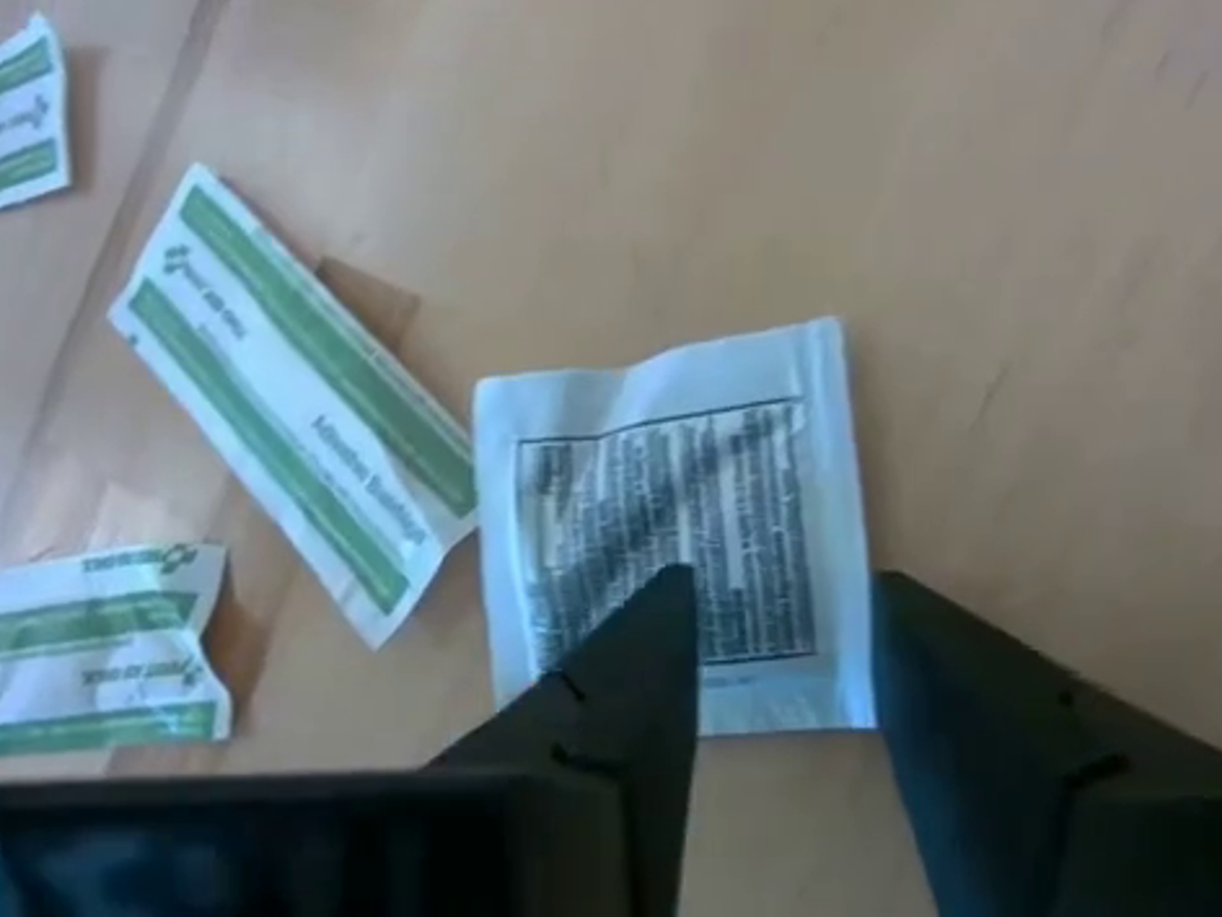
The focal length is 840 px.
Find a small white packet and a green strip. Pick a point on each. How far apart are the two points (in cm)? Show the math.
Small white packet: at (42, 659), depth ≈ 12.8 cm
Green strip: at (203, 366), depth ≈ 11.4 cm
Gap in the image plane ≈ 5.5 cm
Depth gap = 12.8 - 11.4 = 1.4 cm
Straight-line distance = √(gap in the image plane² + depth gap²) = √(5.5² + 1.4²) = 5.7 cm
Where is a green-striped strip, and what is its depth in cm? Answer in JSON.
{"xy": [169, 724], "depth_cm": 12.0}
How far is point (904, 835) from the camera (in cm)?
8.5
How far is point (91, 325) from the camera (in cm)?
12.2
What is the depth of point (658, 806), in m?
0.075
